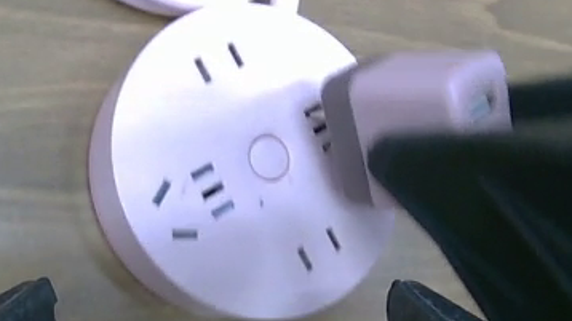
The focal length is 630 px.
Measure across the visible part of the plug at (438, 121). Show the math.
Real size ≈ 4.8 cm
Edge pixels: (333, 141), (509, 109)
Apparent size = sqrt((509 - 333)^2 + (141 - 109)^2) = 179 px
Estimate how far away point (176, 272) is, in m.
0.178
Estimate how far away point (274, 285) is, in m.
0.190
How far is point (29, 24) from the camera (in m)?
0.196
